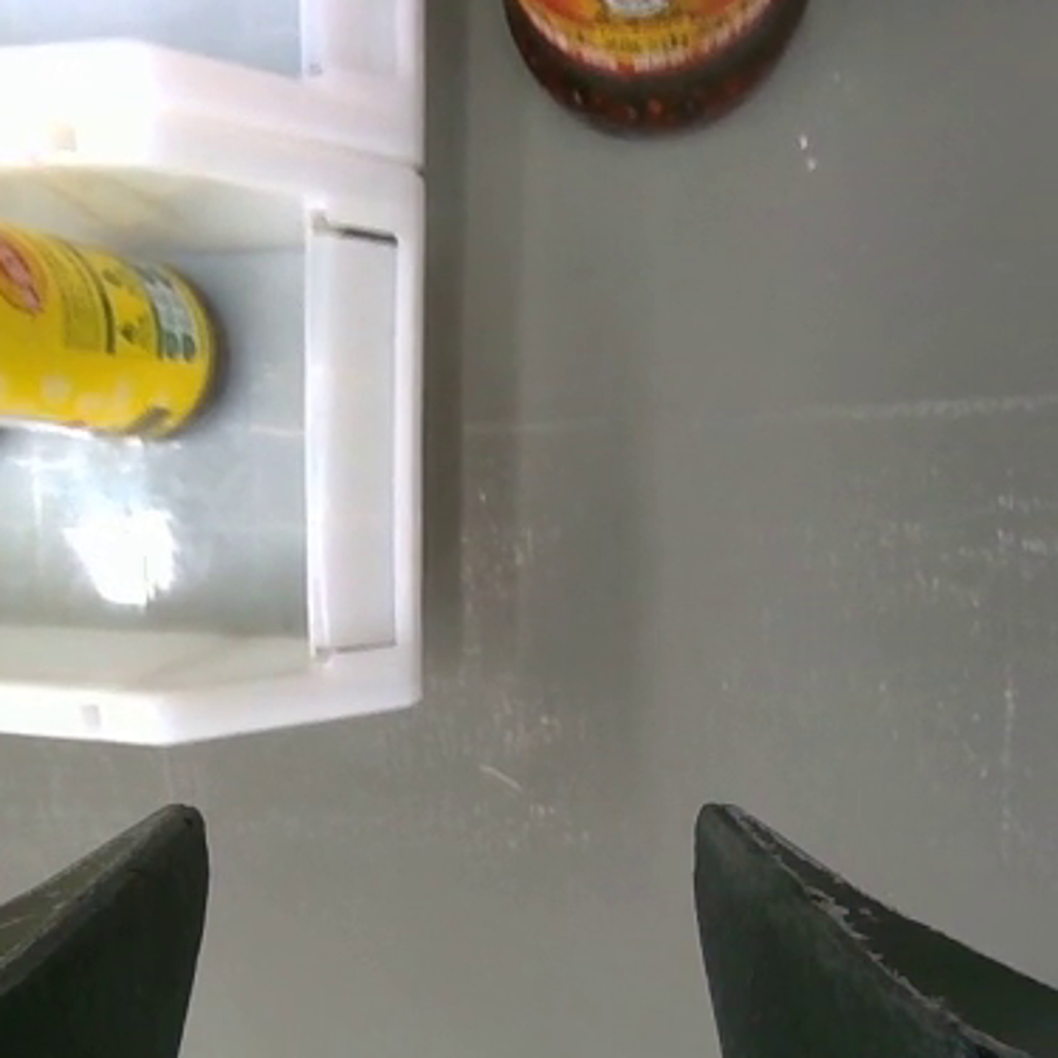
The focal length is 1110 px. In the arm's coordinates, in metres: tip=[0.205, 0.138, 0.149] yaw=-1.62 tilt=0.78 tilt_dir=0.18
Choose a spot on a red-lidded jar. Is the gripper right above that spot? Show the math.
Red-lidded jar: at (630, 60)
Where the gripper would land: (575, 692)
Error right in the picture ≈ 0.016 m
Error up in the picture ≈ 0.130 m
Picture right, in the arm's axes = (cos(yaw), sin(yaw)) = (cos(-1.62), sin(-1.62)) = (-0.049, -0.999)
Picture up, in the arm's axes = (-sin(yaw), cos(yaw)) = (0.999, -0.049)
Move = error right × picture right + error up × picture up = 0.016 × (-0.049, -0.999) + 0.130 × (0.999, -0.049) = (0.129, -0.022) m
Target = tip + move = (0.205, 0.138) + (0.129, -0.022) = (0.334, 0.116) m
Length of the move = √(0.129² + (-0.022)²) = 0.131 m
Lined up (within 0.02 m)? 0.131 ≥ 0.02, so no
